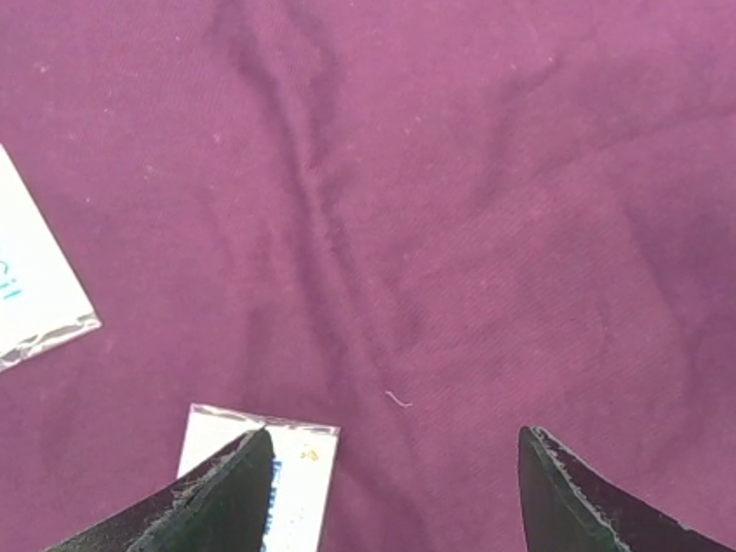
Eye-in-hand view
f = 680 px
So how far away from us is the spot at (100, 302) in this picture? In meters, please.
~0.235 m
Along the viewing direction, how far away is the spot at (86, 105)? In meters, please.
~0.253 m
What is the distance between the camera and the spot at (206, 255)? In meters, please.
~0.244 m
Quick one: depth of the spot at (364, 314)? In meters, please.
~0.246 m
depth of the spot at (536, 108)
In meters, please.
~0.280 m
distance from the spot at (536, 108) to the spot at (65, 96)? In meters, please.
~0.178 m
What's the camera's distance to the spot at (65, 96)? In meters, please.
~0.253 m
In this image, is the spot at (677, 206) over 0.2 m away from the camera?
yes
